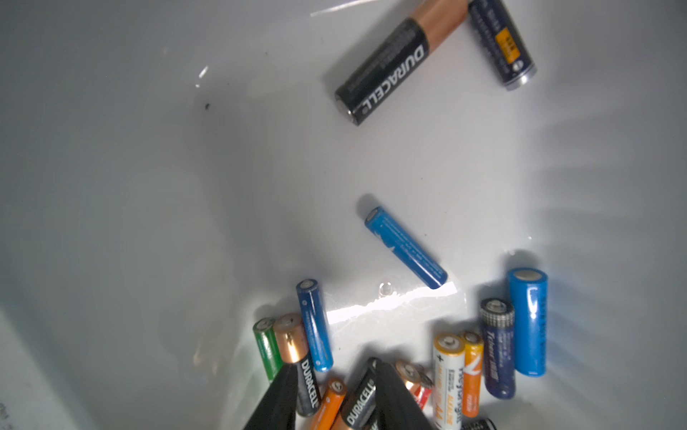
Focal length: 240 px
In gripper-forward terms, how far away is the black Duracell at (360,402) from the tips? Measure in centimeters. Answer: Still 0.9 cm.
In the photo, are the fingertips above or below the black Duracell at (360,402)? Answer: The fingertips appear above the black Duracell at (360,402) in the photo.
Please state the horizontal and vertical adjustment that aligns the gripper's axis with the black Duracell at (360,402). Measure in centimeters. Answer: Move 1.2 cm right and 4.1 cm down.
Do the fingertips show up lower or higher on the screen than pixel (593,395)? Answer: The fingertips are higher in the picture.
